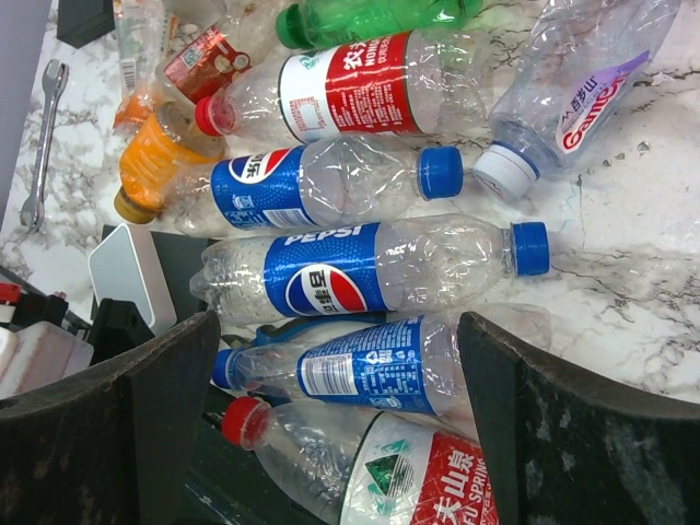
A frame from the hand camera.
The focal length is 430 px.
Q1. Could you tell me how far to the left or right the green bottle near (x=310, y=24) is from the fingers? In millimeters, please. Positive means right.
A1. -24

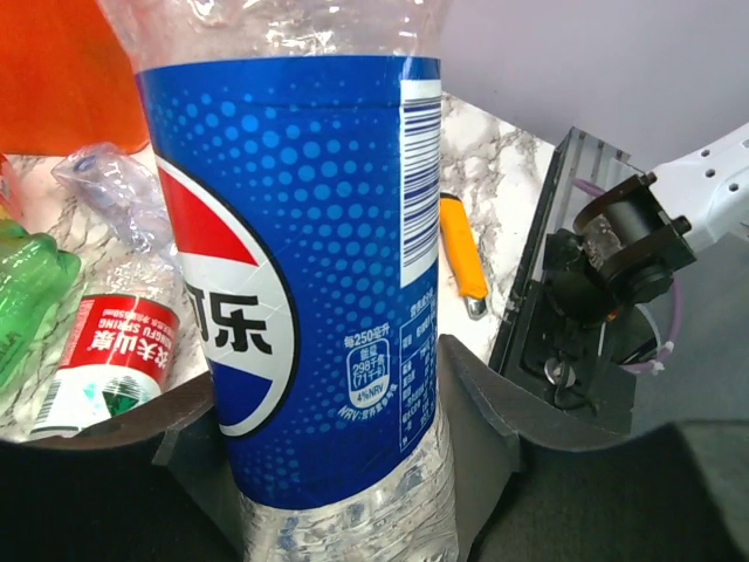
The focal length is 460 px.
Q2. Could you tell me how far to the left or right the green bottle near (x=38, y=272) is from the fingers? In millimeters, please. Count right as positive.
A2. -220

